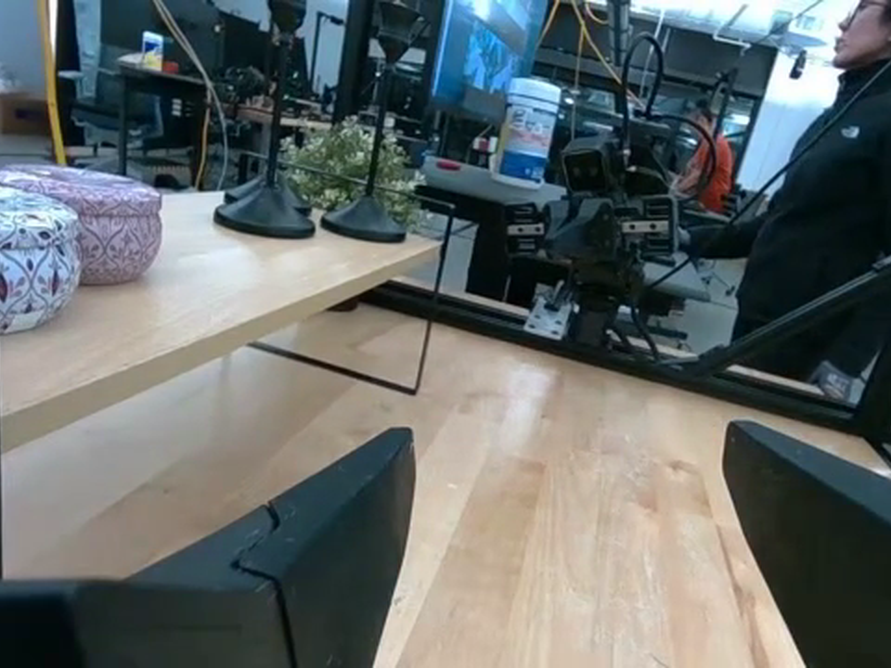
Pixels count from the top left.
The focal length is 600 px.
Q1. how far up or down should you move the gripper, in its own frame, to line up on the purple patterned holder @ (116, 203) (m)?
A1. The gripper should go 0.024 meters up.

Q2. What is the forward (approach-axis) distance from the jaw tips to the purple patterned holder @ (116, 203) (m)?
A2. 0.154 meters along the approach axis.

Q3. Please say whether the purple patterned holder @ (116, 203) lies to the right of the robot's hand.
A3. No

